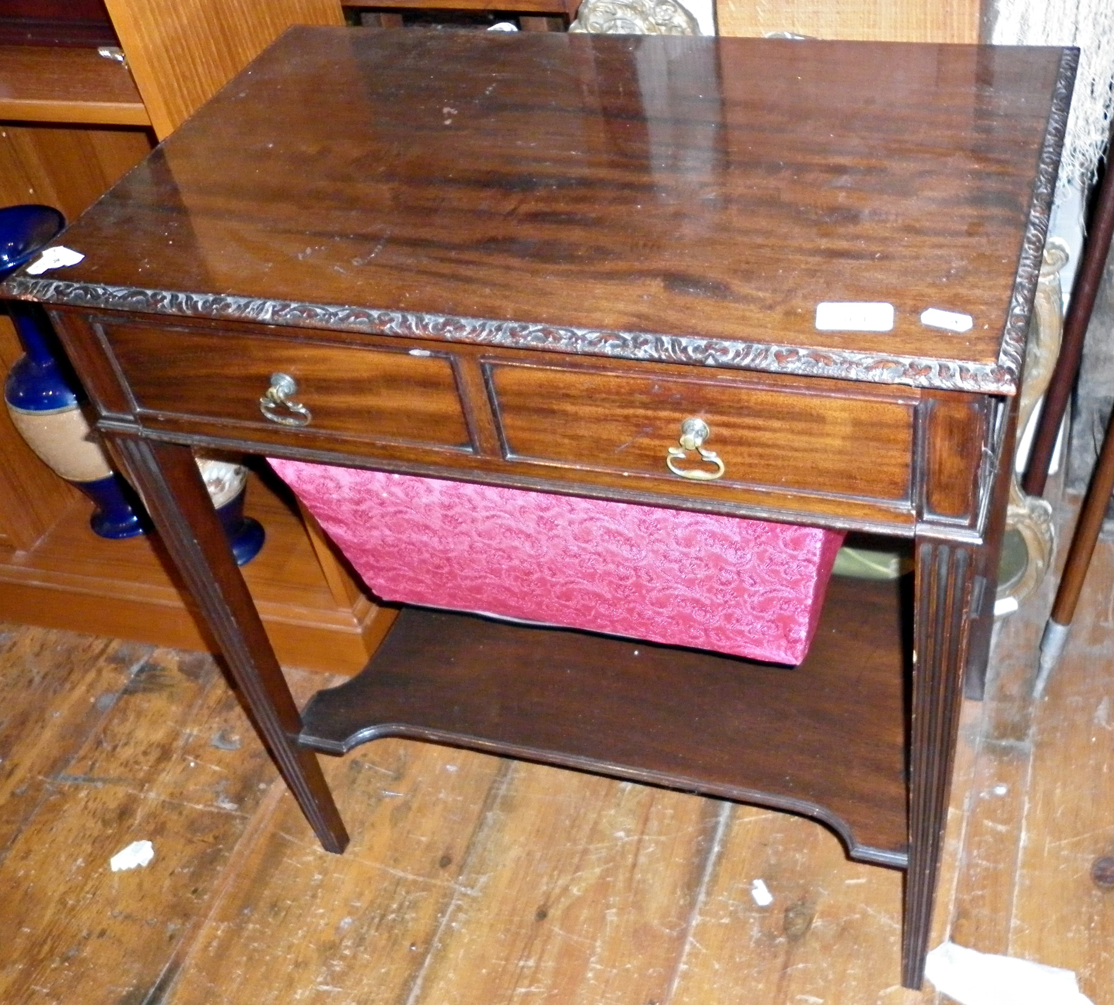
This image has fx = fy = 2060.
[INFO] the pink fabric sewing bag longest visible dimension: 0.43 m
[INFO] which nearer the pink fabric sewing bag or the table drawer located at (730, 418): the table drawer
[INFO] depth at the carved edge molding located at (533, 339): 1.30 m
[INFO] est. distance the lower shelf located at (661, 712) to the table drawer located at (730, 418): 0.48 m
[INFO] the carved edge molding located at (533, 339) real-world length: 0.64 m
